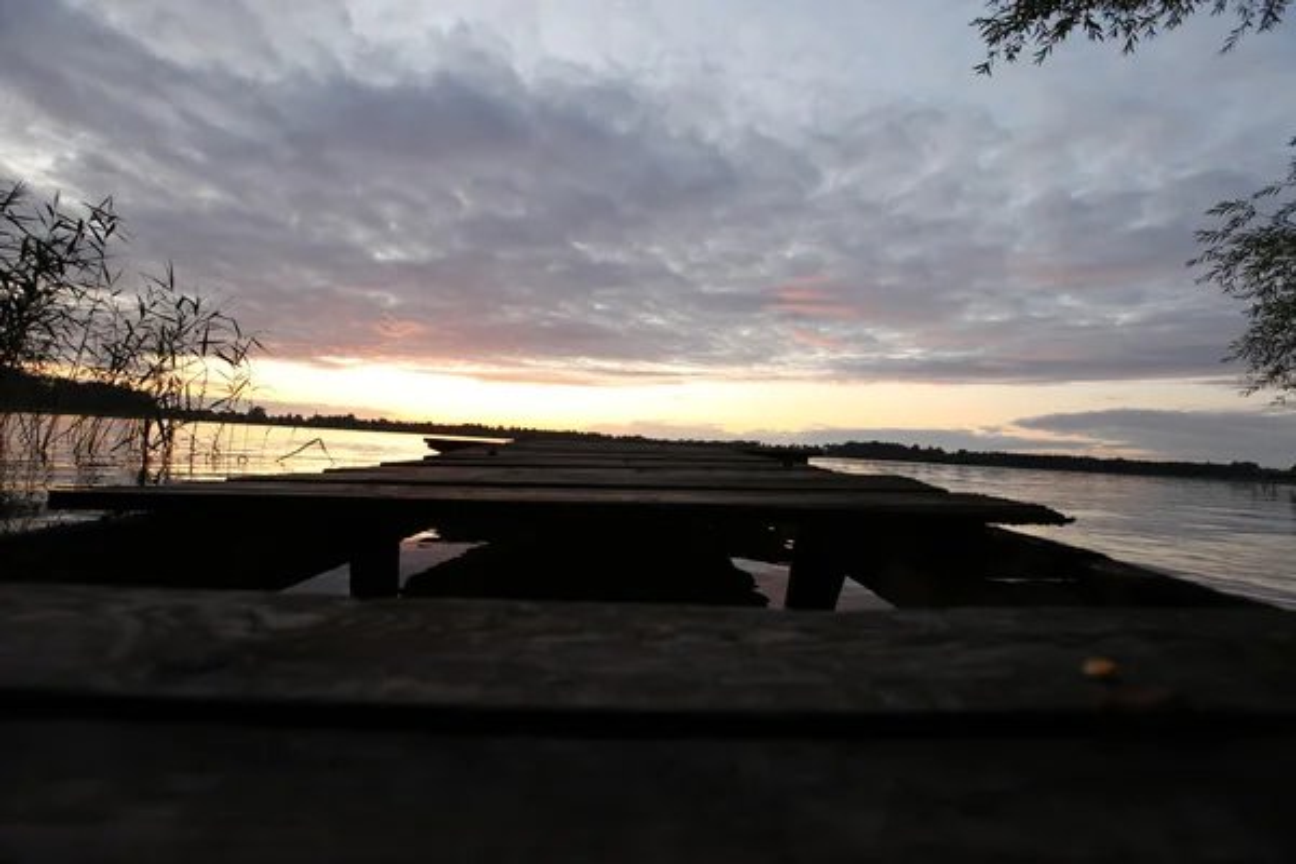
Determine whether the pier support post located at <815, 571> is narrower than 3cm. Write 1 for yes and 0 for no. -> 0
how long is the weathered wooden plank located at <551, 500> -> 110.6cm
